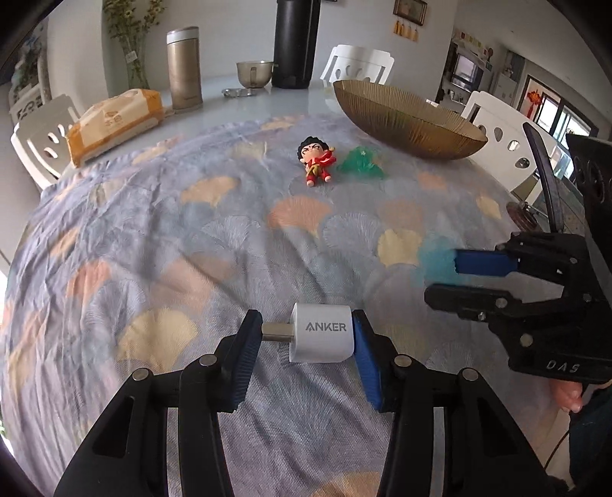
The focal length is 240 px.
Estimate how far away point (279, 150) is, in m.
0.263
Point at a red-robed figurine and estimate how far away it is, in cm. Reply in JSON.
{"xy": [315, 154], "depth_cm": 21.6}
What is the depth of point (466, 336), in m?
0.130
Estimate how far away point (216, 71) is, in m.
0.705
